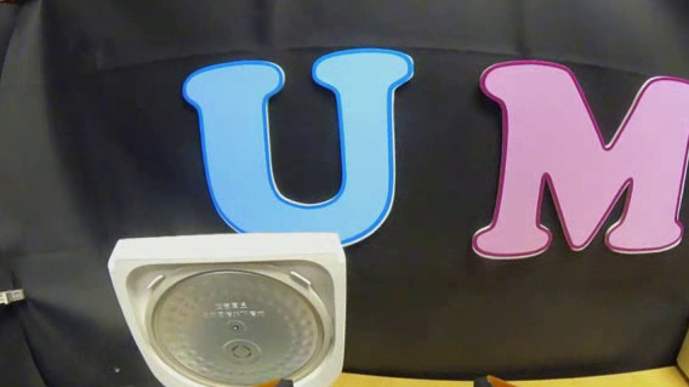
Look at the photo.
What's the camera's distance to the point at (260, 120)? Approx. 537 mm
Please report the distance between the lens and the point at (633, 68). Approx. 395 mm
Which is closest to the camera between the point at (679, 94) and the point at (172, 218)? The point at (679, 94)
